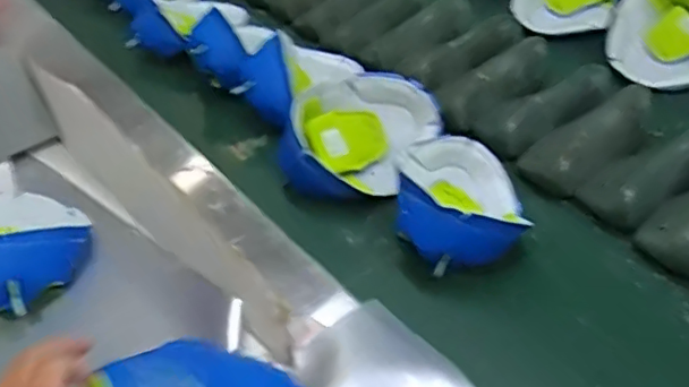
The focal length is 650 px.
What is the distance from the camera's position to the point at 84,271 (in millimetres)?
703

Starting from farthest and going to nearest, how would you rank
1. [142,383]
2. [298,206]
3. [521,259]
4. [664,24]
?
[664,24] > [298,206] > [521,259] > [142,383]

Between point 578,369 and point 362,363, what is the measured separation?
0.679 ft

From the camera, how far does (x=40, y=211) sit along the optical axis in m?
0.79

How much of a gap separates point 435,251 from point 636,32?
0.56 meters

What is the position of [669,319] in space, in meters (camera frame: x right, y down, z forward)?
(0.325, 0.126, 0.653)

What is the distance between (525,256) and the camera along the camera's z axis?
71.0 cm

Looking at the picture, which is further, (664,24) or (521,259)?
(664,24)

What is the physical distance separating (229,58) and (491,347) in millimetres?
550

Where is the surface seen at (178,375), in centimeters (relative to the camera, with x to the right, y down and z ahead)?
(-13.2, 14.4, 51.7)

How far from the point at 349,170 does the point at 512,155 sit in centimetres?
21.3

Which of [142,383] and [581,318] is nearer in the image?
[142,383]

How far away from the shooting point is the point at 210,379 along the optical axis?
521 millimetres

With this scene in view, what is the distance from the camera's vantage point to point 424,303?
2.241ft

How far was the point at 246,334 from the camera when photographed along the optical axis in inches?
24.11

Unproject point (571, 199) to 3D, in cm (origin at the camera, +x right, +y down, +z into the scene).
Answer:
(27.7, 0.8, 79.6)

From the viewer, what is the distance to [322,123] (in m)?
0.81

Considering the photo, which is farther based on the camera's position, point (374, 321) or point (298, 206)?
point (298, 206)

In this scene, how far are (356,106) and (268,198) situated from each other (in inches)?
6.36

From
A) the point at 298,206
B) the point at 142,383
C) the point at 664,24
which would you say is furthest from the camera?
the point at 664,24

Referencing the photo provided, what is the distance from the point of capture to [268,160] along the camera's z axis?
85.4 cm

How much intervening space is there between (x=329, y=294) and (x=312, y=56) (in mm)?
419

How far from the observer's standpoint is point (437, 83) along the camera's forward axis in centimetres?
96.3
